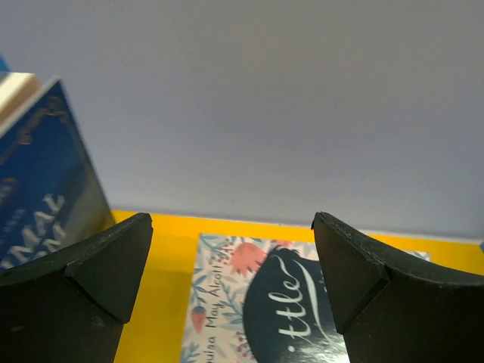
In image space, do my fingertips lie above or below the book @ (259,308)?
above

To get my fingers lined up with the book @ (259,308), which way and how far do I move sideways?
right: 17 mm

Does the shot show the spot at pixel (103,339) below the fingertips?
yes

